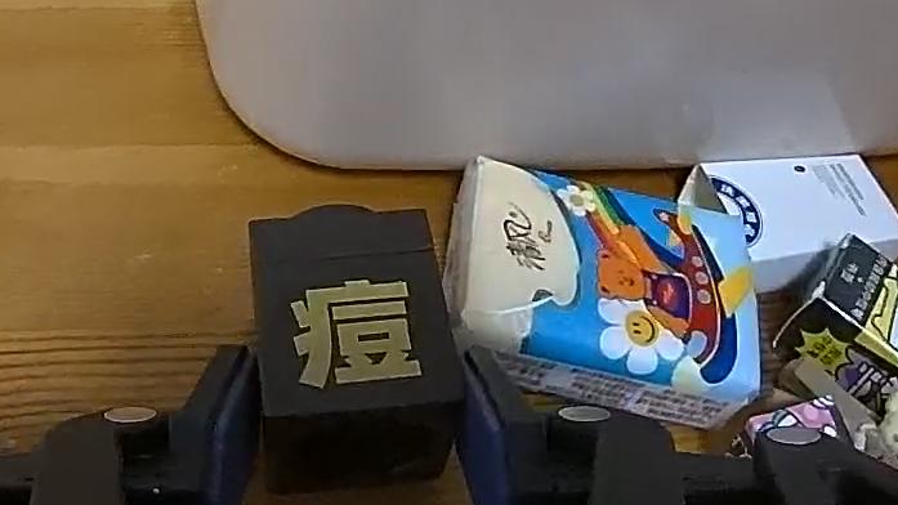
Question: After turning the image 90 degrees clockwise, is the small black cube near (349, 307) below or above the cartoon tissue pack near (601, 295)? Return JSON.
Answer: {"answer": "above"}

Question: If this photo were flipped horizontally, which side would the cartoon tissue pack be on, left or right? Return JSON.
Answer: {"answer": "left"}

